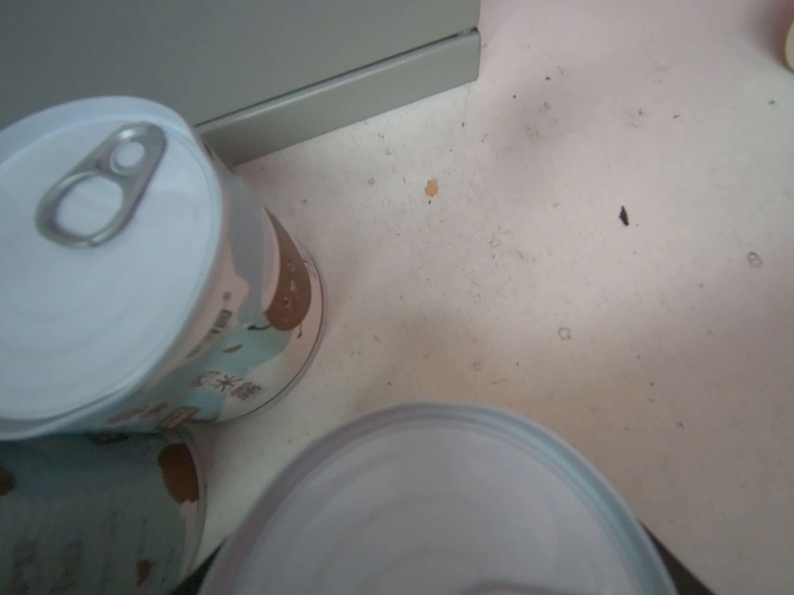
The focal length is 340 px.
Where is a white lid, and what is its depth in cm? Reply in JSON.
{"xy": [80, 314], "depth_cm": 7.1}
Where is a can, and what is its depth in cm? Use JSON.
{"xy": [150, 300], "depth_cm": 7.1}
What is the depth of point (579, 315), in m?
0.125
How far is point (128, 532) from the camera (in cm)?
8.6
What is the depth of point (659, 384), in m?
0.117
